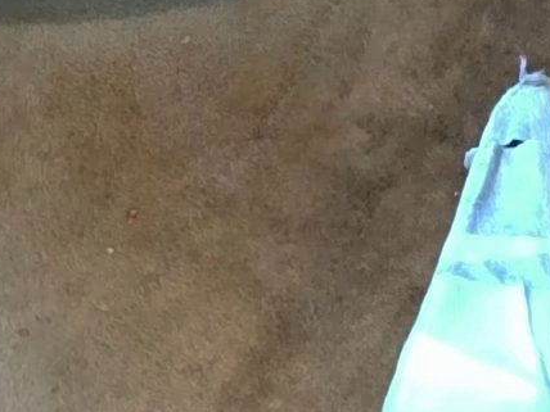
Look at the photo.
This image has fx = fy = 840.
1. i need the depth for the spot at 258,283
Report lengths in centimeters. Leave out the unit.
62.2
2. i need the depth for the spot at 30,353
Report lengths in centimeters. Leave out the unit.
67.7
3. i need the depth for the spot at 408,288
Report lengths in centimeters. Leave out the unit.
59.5
